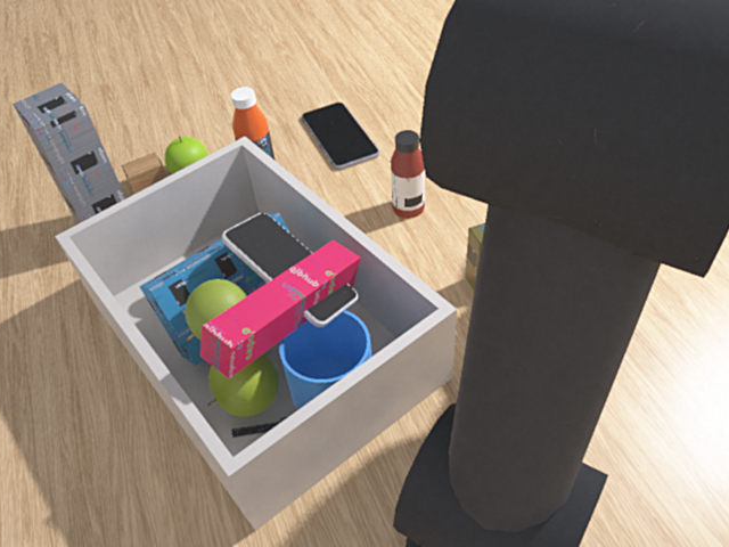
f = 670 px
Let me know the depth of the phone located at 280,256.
The depth is 27.6 inches.
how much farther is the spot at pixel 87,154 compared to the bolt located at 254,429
The spot at pixel 87,154 is 4.5 inches farther back.
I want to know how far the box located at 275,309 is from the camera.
The camera is 24.7 inches from the box located at 275,309.
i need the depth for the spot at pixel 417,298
Roughly 26.7 inches.
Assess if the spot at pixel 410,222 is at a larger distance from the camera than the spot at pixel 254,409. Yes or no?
yes
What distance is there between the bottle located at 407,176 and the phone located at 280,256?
My estimate is 9.1 inches.
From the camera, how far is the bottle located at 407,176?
It's roughly 33.6 inches from the lens.
